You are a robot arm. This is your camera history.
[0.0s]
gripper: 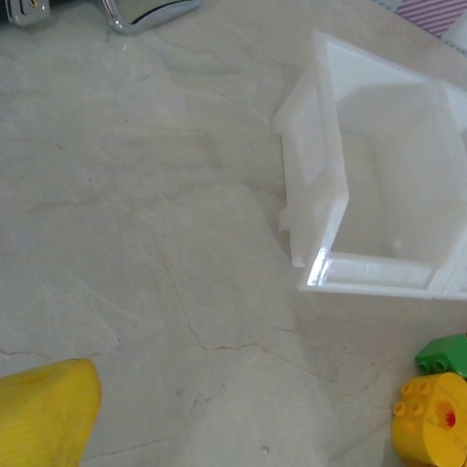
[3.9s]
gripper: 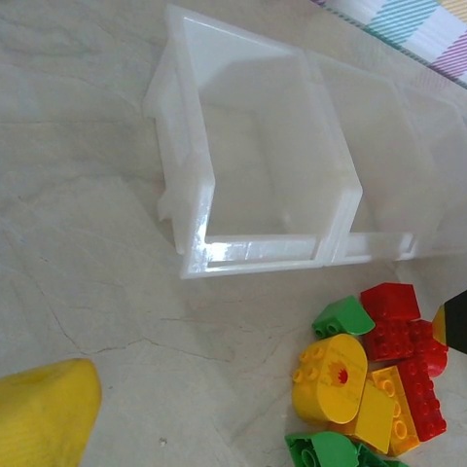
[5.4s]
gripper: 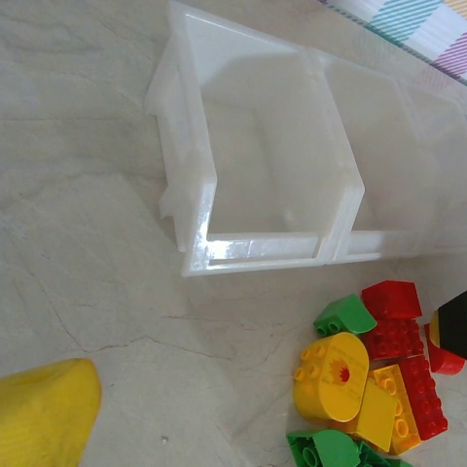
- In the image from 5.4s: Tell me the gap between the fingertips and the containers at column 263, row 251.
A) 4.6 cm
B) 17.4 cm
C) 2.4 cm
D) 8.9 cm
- B)
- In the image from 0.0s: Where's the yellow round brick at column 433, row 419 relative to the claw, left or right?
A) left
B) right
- B)
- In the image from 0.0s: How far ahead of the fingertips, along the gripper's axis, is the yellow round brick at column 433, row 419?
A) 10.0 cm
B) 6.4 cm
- A)
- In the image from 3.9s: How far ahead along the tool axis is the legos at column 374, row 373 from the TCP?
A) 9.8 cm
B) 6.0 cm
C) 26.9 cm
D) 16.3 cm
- D)
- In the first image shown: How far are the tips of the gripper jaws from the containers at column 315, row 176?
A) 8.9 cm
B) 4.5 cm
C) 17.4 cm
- C)
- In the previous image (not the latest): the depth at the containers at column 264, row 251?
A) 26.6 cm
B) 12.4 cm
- A)
